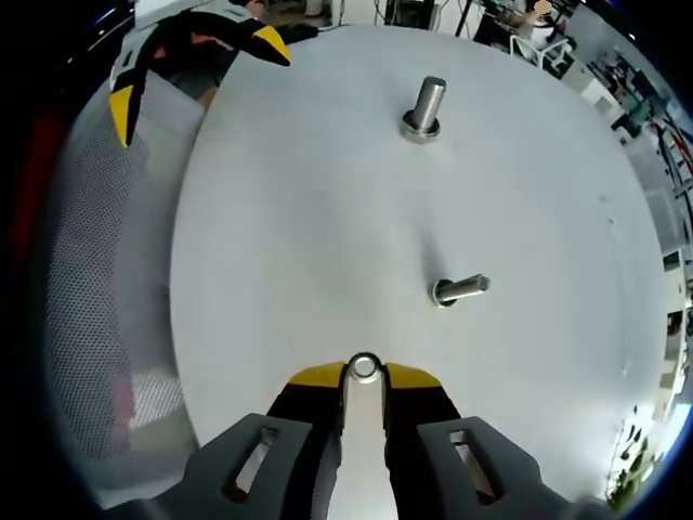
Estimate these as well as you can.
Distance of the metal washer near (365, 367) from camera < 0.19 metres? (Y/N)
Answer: Y.
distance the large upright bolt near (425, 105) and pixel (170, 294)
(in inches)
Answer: approx 10.4 inches
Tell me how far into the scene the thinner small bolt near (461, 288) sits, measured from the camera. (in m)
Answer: Roughly 0.115 metres.
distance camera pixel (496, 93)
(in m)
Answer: It's about 0.217 metres away.
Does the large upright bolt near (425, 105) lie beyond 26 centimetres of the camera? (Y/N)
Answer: N.
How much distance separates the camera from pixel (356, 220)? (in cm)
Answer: Close to 16.5 centimetres.
